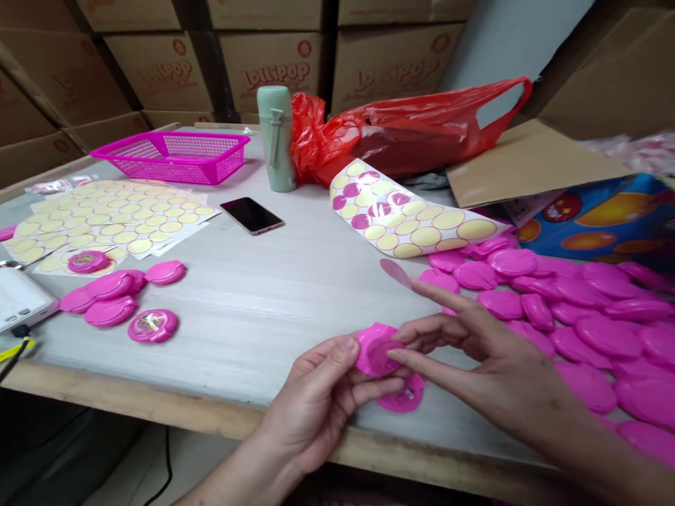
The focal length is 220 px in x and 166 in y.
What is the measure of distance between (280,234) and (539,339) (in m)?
0.409

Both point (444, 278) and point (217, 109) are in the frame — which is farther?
point (217, 109)

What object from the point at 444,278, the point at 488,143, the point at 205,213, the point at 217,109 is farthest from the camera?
the point at 217,109

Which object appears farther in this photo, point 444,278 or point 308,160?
point 308,160

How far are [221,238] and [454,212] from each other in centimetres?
38.9

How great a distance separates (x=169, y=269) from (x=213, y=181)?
0.363m

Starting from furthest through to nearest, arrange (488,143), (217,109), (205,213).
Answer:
(217,109) → (488,143) → (205,213)

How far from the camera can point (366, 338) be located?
19.9cm

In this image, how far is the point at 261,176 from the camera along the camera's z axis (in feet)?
1.989

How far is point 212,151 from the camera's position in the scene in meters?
0.668

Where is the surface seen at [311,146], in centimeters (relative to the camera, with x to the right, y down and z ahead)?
(-5.1, -27.3, 42.6)

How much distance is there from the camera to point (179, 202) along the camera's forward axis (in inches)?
17.75

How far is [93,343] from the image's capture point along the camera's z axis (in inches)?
9.05

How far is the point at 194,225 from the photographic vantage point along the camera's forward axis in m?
0.407

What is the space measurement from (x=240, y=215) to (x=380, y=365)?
56.4 centimetres

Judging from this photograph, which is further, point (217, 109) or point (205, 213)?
point (217, 109)

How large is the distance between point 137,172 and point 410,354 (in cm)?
80.2

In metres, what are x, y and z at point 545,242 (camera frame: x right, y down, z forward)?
(0.335, -0.024, 0.425)

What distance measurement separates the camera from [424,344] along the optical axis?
0.212 metres

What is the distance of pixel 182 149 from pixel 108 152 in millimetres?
207

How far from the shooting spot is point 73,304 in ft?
0.819

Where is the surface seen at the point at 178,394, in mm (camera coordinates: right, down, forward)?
(-159, 190, 197)

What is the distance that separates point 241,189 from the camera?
21.23 inches
